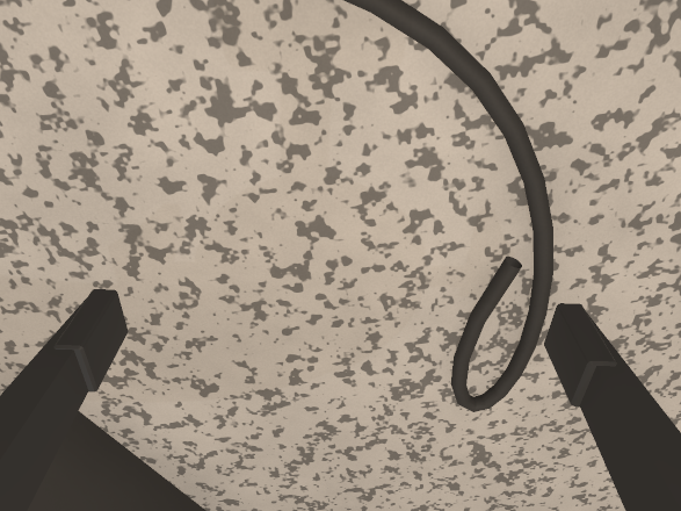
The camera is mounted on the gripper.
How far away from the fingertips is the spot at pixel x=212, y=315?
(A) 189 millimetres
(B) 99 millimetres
(B) 99 millimetres
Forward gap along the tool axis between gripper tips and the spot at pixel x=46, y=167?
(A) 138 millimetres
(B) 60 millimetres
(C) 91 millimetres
(B) 60 millimetres
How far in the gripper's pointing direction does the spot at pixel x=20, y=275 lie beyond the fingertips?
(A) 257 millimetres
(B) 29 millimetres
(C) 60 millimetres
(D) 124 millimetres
(C) 60 millimetres
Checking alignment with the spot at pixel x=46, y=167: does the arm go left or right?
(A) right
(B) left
(B) left
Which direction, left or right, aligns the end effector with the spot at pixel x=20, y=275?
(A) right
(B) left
(B) left
